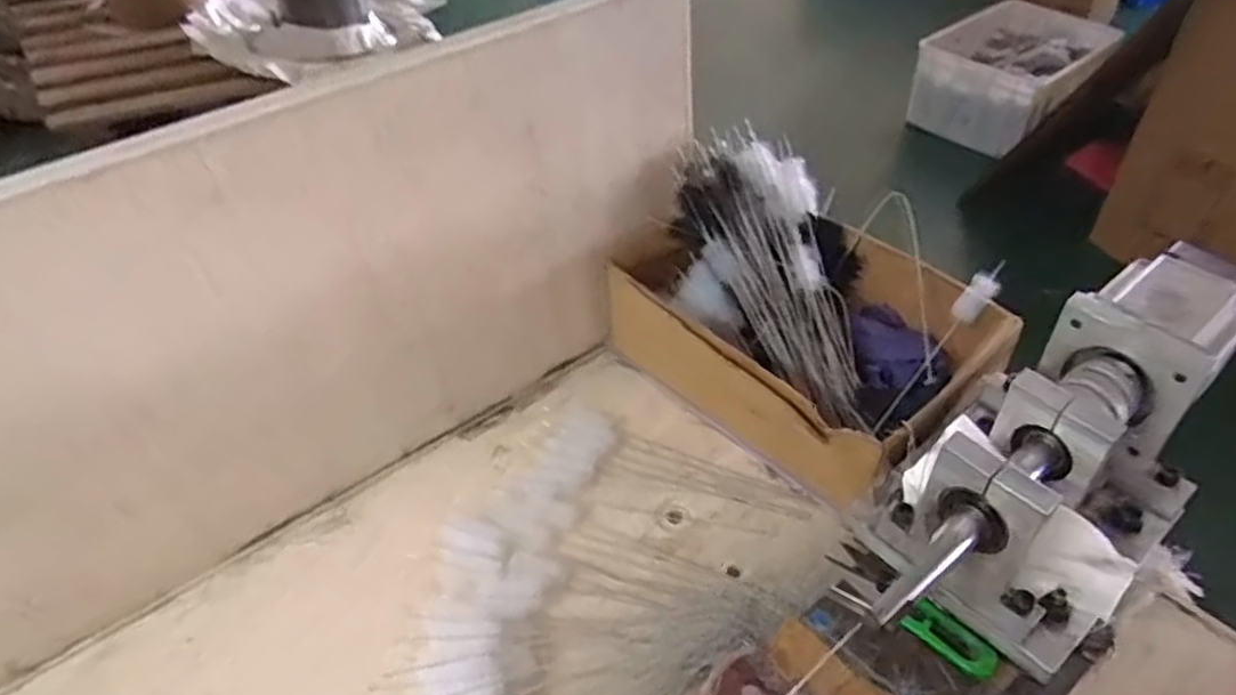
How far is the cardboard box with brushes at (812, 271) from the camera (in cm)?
62.7
